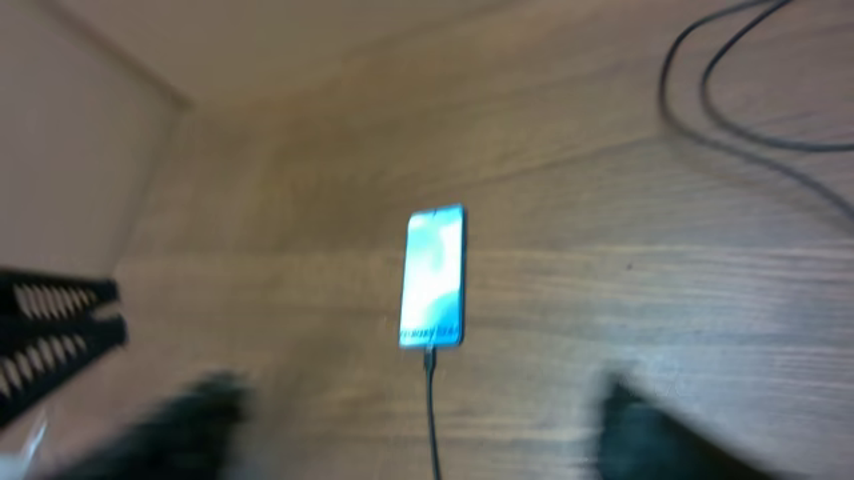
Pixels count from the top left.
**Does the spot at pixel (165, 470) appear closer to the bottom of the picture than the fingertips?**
yes

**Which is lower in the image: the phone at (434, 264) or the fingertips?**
the fingertips

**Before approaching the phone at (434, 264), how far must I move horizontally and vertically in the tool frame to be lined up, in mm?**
right by 10 mm / down by 159 mm

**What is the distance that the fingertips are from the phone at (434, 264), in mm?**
approx 394 mm

